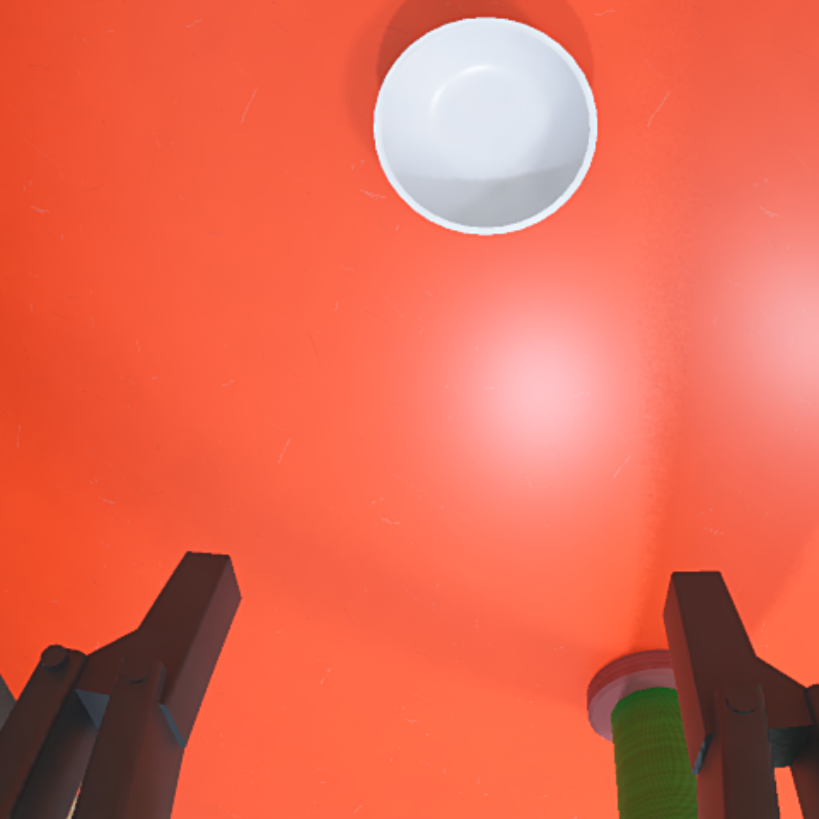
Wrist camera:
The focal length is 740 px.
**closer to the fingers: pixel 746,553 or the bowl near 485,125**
the bowl near 485,125

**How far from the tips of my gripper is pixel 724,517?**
Approximately 0.325 m.

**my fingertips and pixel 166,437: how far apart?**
Around 0.337 m, I'd say.

